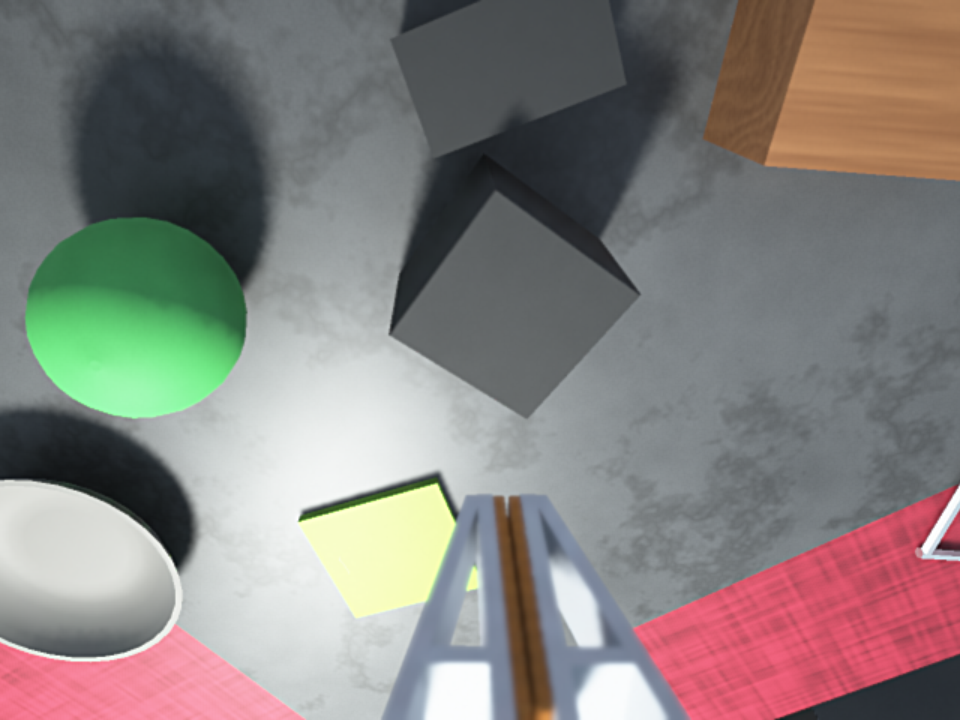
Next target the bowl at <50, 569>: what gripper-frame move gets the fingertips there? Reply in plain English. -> The arm brings its fingertips to the bowl by translating the gripper 20.5 cm to the left, 15.9 cm down and 15.0 cm forward.
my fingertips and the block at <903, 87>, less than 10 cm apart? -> No
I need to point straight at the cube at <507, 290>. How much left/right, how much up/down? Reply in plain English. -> Lining up the fingers on the cube at <507, 290> means moving them 0.8 cm to the right and 0.6 cm up.
